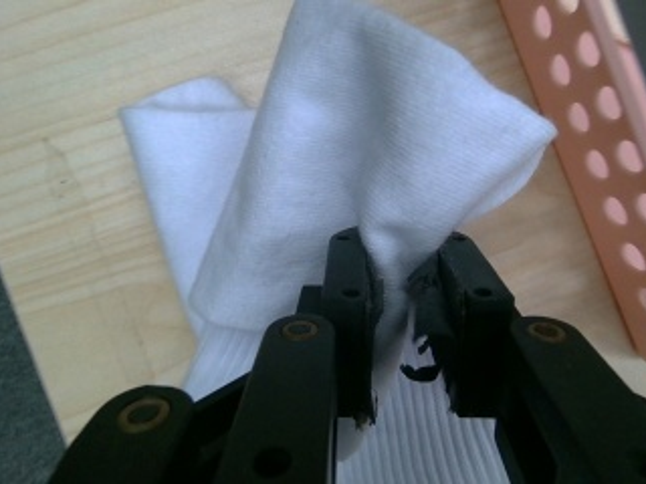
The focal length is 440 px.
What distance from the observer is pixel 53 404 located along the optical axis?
15.7 centimetres

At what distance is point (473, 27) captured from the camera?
14.8 cm

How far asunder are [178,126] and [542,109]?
117 millimetres

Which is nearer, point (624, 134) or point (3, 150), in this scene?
point (624, 134)

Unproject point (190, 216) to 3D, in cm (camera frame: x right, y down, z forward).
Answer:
(-3.9, -0.8, 13.4)

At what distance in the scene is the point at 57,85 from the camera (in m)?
0.155

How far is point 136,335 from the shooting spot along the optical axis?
0.510ft

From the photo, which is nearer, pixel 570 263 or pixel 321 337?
pixel 321 337

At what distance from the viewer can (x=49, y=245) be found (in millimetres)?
156

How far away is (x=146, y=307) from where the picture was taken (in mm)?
155

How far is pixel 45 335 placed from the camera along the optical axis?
6.18 inches

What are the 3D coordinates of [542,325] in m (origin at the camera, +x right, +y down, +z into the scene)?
(0.037, 0.014, 0.072)

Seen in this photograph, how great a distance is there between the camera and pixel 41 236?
156 mm

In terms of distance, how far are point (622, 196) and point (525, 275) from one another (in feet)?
0.140

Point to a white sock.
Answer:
[356, 152]

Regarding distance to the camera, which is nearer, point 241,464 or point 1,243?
point 241,464

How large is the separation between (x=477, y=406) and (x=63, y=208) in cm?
14.6

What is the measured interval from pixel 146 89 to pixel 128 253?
56 mm
